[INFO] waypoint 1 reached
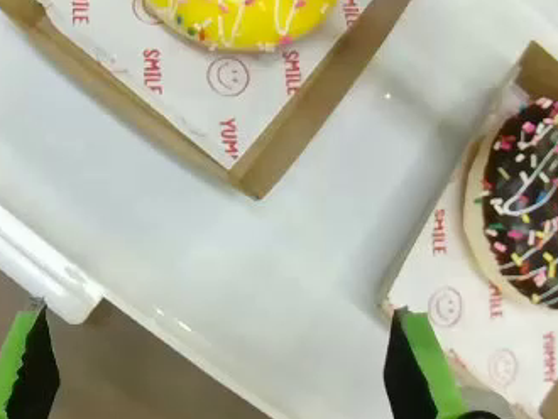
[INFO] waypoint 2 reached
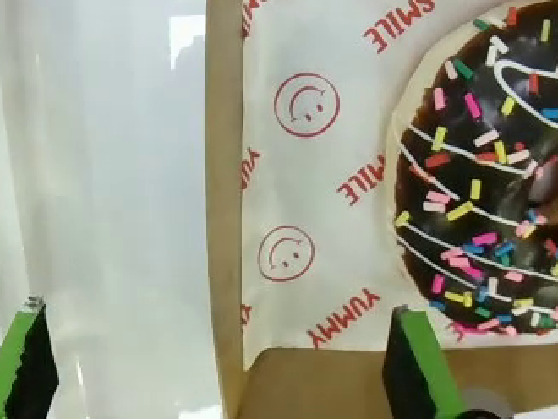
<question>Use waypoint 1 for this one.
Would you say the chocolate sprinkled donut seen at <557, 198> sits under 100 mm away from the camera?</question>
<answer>no</answer>
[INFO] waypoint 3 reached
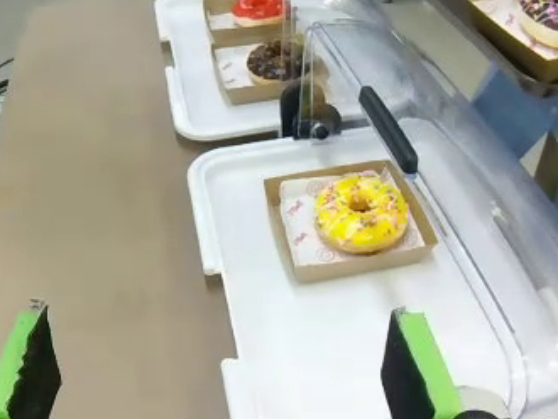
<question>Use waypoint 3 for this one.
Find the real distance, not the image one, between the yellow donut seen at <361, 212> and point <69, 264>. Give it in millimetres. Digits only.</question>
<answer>298</answer>
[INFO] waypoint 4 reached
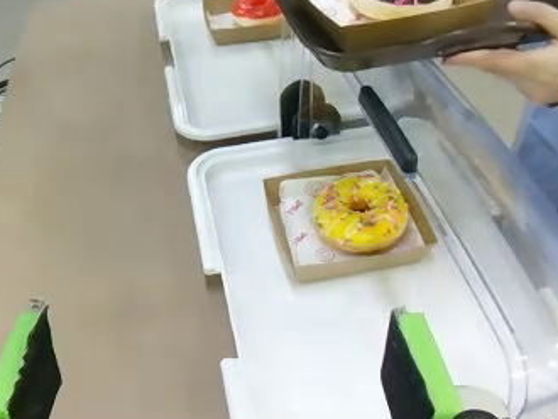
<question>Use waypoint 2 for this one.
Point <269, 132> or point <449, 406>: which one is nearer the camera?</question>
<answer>point <449, 406></answer>
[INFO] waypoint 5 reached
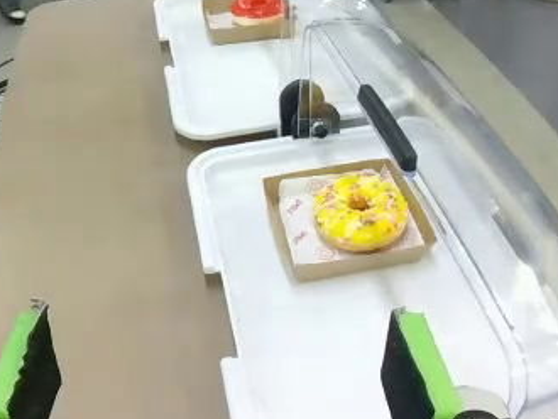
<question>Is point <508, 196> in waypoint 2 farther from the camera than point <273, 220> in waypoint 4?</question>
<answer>no</answer>
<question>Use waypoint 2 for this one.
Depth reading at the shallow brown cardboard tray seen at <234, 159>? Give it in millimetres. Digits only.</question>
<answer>164</answer>
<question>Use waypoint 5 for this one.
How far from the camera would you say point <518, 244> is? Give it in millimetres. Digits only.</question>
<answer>364</answer>
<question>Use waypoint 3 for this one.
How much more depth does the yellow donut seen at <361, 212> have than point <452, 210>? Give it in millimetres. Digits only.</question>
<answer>229</answer>
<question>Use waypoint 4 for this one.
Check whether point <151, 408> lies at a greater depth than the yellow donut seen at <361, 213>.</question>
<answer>no</answer>
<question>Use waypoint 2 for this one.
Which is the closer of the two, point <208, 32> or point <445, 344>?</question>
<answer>point <208, 32></answer>
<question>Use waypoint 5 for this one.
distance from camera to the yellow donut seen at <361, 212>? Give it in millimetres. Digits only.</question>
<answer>600</answer>
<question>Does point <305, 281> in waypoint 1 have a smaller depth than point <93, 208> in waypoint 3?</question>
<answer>yes</answer>
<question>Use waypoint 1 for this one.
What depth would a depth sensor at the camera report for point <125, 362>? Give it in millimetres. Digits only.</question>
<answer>244</answer>
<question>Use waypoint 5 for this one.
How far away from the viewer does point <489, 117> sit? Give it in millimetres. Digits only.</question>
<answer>2262</answer>
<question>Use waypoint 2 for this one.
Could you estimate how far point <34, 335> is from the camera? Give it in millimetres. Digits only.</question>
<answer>137</answer>
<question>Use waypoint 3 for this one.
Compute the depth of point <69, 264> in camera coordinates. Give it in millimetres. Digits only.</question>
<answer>602</answer>
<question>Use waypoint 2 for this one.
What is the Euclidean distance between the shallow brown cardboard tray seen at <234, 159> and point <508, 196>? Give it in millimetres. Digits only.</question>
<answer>72</answer>
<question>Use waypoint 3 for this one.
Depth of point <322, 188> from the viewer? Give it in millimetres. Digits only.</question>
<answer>646</answer>
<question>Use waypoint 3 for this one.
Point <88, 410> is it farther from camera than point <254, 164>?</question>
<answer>no</answer>
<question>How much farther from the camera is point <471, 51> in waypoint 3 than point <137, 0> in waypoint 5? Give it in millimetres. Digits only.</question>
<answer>1546</answer>
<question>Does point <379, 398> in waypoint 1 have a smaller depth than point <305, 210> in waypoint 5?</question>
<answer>yes</answer>
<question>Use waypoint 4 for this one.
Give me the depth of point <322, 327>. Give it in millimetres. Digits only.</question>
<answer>536</answer>
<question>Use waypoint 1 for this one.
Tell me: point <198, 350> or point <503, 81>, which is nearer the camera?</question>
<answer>point <198, 350></answer>
